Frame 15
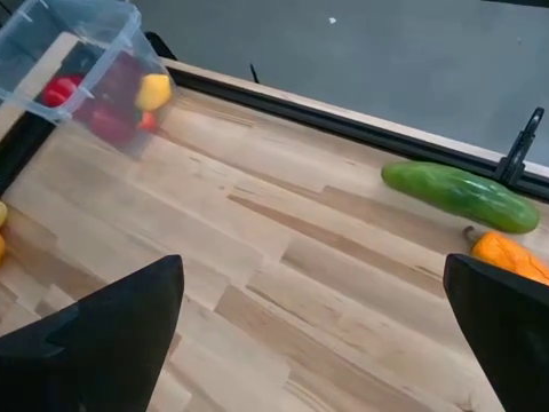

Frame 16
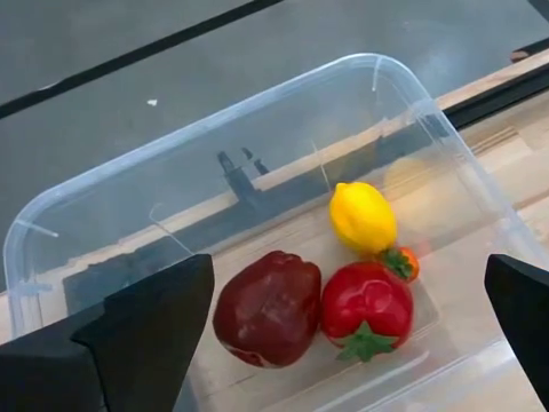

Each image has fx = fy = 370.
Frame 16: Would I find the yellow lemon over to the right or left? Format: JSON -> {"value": "right"}
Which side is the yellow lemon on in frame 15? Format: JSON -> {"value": "left"}
